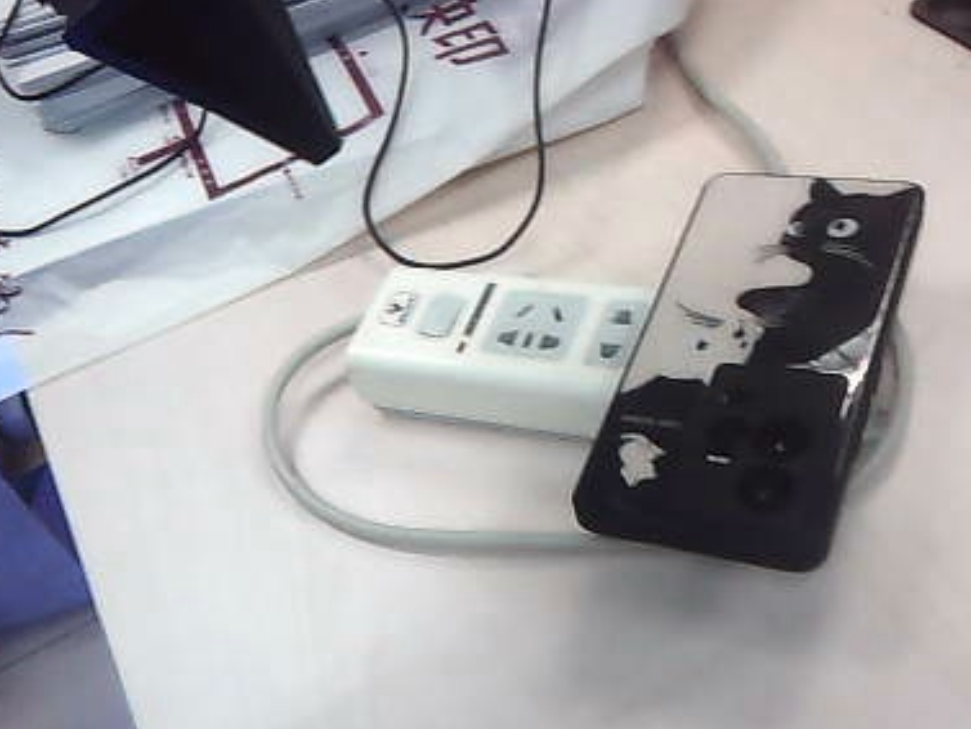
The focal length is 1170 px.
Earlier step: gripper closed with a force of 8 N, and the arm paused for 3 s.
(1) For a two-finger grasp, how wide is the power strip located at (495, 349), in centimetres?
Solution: 6.1
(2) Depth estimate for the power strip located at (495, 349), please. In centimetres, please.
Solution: 44.4
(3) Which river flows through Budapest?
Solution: The Danube
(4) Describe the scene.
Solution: A phone with a black cat design on its back rests partly on a white power strip on a pale table. A grey cord loops around the strip, and a thin black cable hangs down behind it. A white bag with dark red printing lies at the upper left.
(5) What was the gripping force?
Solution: The gripping force was 8 N.
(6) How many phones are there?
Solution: One
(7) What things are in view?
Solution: Phone, power strip, cables, white bag with red print
